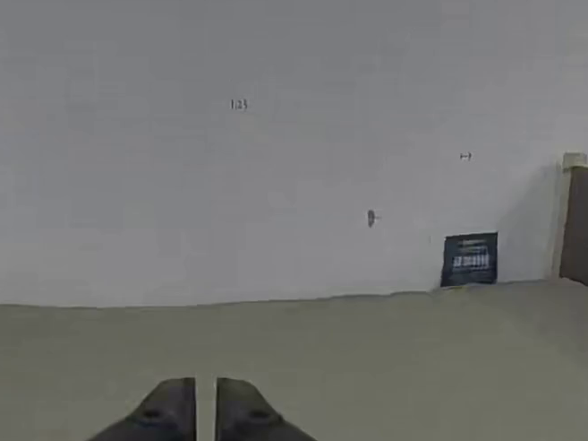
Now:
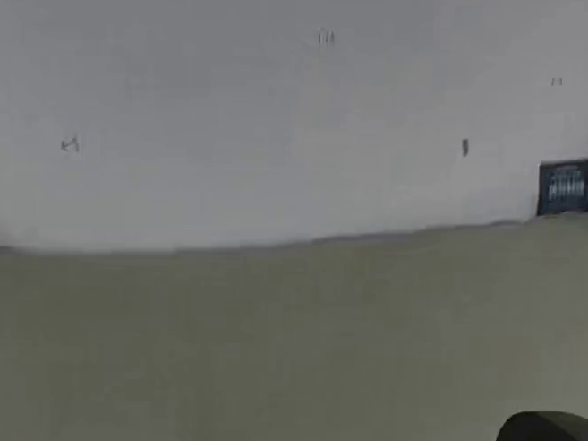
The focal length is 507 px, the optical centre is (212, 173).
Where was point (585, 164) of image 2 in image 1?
[491, 237]
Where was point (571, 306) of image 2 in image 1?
[471, 375]
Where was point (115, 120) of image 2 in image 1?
[25, 169]
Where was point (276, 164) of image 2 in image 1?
[182, 225]
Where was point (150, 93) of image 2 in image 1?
[61, 145]
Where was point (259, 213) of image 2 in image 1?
[161, 274]
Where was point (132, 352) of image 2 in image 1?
[23, 405]
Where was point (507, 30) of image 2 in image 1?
[418, 105]
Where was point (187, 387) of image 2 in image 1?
out of view
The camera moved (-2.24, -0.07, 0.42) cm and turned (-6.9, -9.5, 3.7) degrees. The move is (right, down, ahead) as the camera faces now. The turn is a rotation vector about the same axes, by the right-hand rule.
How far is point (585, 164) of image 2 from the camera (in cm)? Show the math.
Same point in image 1: (491, 237)
Lens distortion: too large to triangulate
Depth ≈ 113.2 cm
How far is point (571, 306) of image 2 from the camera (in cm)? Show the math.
Same point in image 1: (471, 375)
Lens distortion: too large to triangulate
Depth ≈ 70.6 cm
